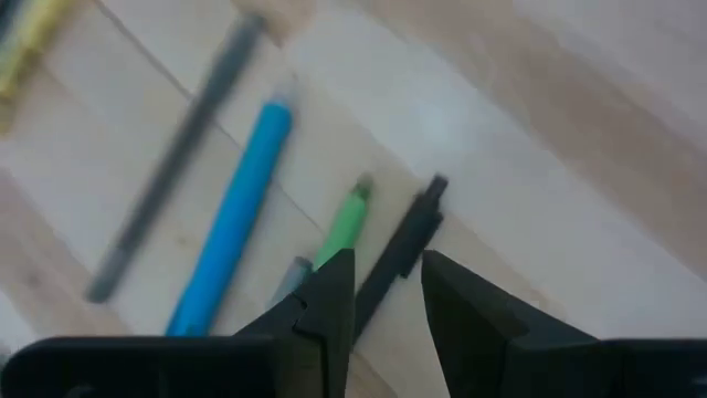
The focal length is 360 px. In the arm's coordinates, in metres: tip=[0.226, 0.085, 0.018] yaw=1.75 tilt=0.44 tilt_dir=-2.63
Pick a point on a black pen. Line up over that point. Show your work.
Black pen: pixel (408, 239)
Where the gripper would land: (395, 252)
Gap right in the picture ≈ 0.005 m
Gap up in the picture ≈ 0.006 m
Picture right, in the arm's axes = (cos(yaw), sin(yaw)) = (cos(1.75), sin(1.75)) = (-0.178, 0.984)
Picture up, in the arm's axes = (-sin(yaw), cos(yaw)) = (-0.984, -0.178)
Move = gap right × picture right + gap up × picture up = 0.005 × (-0.178, 0.984) + 0.006 × (-0.984, -0.178) = (-0.007, 0.004) m
Goal = tip + move = (0.226, 0.085) + (-0.007, 0.004) = (0.219, 0.089) m
Length of the move = √((-0.007)² + 0.004²) = 0.008 m
Lined up before moving (within 0.02 m)? 0.008 < 0.02, so yes
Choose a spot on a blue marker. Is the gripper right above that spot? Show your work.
Blue marker: pixel (238, 216)
Where the gripper would land: (395, 252)
Gap right in the picture ≈ -0.064 m
Gap up in the picture ≈ 0.015 m
Picture right, in the arm's axes = (cos(yaw), sin(yaw)) = (cos(1.75), sin(1.75)) = (-0.178, 0.984)
Picture up, in the arm's axes = (-sin(yaw), cos(yaw)) = (-0.984, -0.178)
Move = gap right × picture right + gap up × picture up = -0.064 × (-0.178, 0.984) + 0.015 × (-0.984, -0.178) = (-0.003, -0.066) m
Goal = tip + move = (0.226, 0.085) + (-0.003, -0.066) = (0.223, 0.019) m
Length of the move = √((-0.003)² + (-0.066)²) = 0.066 m
Lined up (within 0.02 m)? 0.066 ≥ 0.02, so no
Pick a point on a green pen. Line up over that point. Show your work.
Green pen: pixel (344, 221)
Where the gripper would land: (395, 252)
Gap right in the picture ≈ -0.021 m
Gap up in the picture ≈ 0.013 m
Picture right, in the arm's axes = (cos(yaw), sin(yaw)) = (cos(1.75), sin(1.75)) = (-0.178, 0.984)
Picture up, in the arm's axes = (-sin(yaw), cos(yaw)) = (-0.984, -0.178)
Move = gap right × picture right + gap up × picture up = -0.021 × (-0.178, 0.984) + 0.013 × (-0.984, -0.178) = (-0.009, -0.023) m
Goal = tip + move = (0.226, 0.085) + (-0.009, -0.023) = (0.217, 0.062) m
Length of the move = √((-0.009)² + (-0.023)²) = 0.025 m
Lined up before moving (within 0.02 m)? 0.025 ≥ 0.02, so no
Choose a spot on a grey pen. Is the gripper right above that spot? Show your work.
Grey pen: pixel (177, 155)
Where the gripper would land: (395, 252)
Gap right in the picture ≈ -0.100 m
Gap up in the picture ≈ 0.043 m
Picture right, in the arm's axes = (cos(yaw), sin(yaw)) = (cos(1.75), sin(1.75)) = (-0.178, 0.984)
Picture up, in the arm's axes = (-sin(yaw), cos(yaw)) = (-0.984, -0.178)
Move = gap right × picture right + gap up × picture up = -0.100 × (-0.178, 0.984) + 0.043 × (-0.984, -0.178) = (-0.025, -0.106) m
Goal = tip + move = (0.226, 0.085) + (-0.025, -0.106) = (0.201, -0.021) m
Length of the move = √((-0.025)² + (-0.106)²) = 0.109 m
Lined up (within 0.02 m)? 0.109 ≥ 0.02, so no
